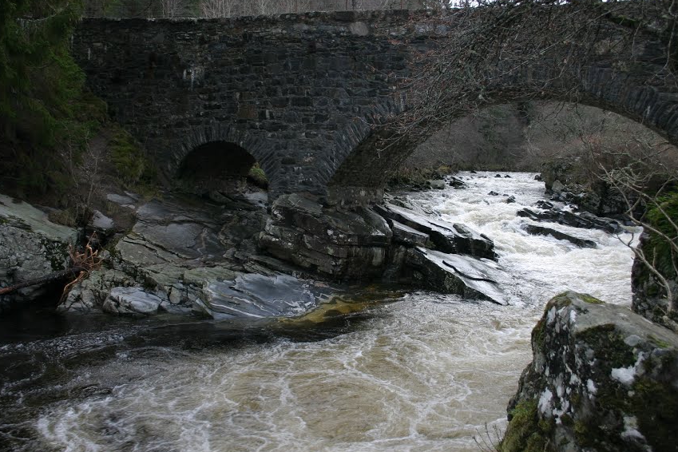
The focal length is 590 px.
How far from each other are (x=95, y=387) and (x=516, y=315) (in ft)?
18.9

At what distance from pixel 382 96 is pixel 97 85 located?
6.39 m

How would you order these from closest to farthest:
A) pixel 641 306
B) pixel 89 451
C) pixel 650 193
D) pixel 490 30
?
pixel 89 451 → pixel 490 30 → pixel 641 306 → pixel 650 193

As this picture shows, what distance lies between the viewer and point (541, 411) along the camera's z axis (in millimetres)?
2964

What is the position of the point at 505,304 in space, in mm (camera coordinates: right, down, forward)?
(2665, 1256, 9248)

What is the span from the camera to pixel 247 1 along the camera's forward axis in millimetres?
29440

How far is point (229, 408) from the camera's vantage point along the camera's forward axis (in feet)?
17.2

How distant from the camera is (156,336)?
25.0ft

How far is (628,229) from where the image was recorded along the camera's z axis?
16103 millimetres

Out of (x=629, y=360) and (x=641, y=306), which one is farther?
(x=641, y=306)

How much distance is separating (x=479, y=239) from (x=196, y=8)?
70.1ft

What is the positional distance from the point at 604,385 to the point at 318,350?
4.64 metres

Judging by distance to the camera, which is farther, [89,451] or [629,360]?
[89,451]

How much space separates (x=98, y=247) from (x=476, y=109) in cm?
654

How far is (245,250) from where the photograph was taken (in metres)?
10.7

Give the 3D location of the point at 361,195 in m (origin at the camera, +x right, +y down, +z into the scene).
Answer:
(0.48, -0.65, 12.51)

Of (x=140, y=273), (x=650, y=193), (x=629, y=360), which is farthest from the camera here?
(x=650, y=193)

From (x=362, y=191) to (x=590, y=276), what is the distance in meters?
4.97

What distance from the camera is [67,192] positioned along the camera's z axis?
10.4 metres

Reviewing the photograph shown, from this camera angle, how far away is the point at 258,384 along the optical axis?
583cm

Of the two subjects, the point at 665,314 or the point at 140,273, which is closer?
the point at 665,314

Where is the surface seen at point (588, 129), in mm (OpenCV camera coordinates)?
(6371, -2451, 14763)

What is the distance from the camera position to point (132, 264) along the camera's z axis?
30.8 ft
